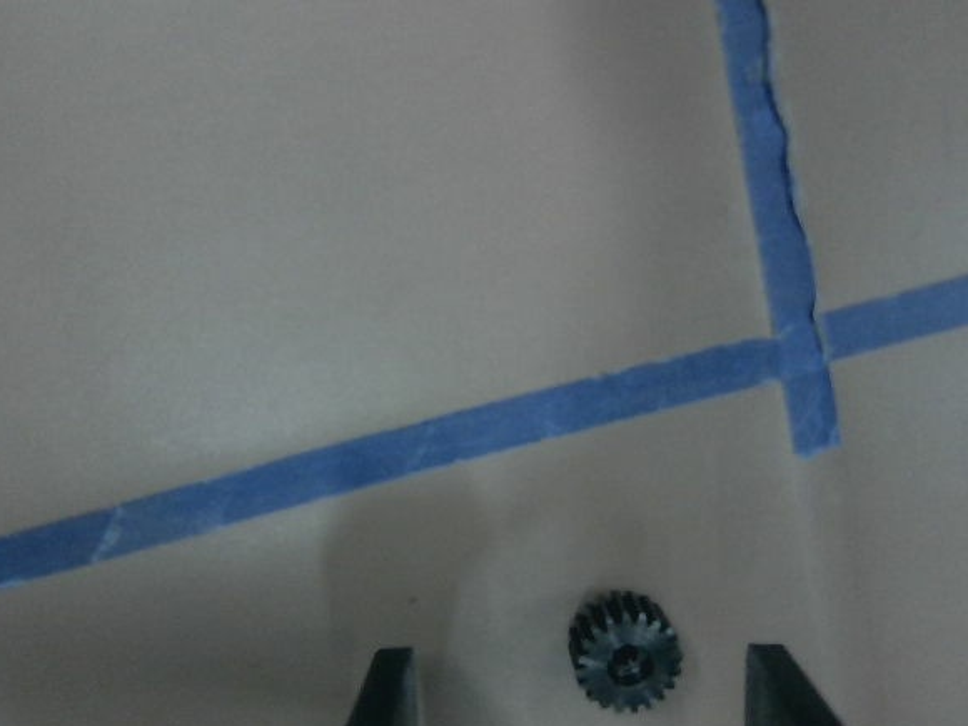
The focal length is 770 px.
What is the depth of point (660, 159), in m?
0.145
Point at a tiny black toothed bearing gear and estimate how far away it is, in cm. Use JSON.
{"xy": [623, 641], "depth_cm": 15.5}
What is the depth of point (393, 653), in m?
0.149
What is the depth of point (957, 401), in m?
0.158
